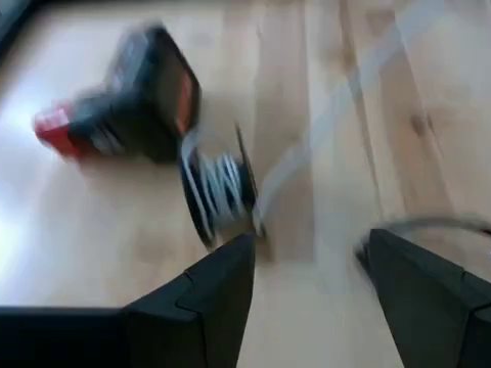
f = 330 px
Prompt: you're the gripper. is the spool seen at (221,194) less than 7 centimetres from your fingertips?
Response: No.

